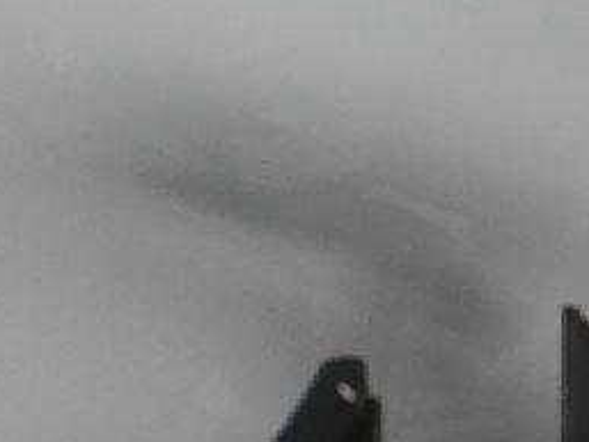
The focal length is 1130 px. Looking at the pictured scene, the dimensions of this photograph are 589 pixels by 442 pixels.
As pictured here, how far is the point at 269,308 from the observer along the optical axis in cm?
19.1

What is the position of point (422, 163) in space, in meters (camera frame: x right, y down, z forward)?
(0.021, -0.009, 0.184)

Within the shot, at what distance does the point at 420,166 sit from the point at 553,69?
27 millimetres

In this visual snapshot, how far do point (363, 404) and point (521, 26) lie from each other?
0.094 m

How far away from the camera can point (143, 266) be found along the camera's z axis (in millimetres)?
195

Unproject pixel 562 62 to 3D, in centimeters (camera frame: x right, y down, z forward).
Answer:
(4.3, -2.6, 17.9)

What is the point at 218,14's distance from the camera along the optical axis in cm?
19.1

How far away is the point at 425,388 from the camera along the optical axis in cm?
10.5

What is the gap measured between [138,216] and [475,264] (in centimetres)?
5.7

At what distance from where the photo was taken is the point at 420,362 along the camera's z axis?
18.4 cm

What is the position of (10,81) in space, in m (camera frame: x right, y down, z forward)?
(-0.047, -0.024, 0.198)

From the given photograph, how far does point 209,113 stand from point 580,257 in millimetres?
66

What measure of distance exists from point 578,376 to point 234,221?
0.088 meters

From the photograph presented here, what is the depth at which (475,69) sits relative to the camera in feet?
0.596

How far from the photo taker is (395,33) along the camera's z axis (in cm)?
18.5

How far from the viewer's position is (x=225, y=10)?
19.1 centimetres

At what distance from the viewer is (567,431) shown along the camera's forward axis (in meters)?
0.114
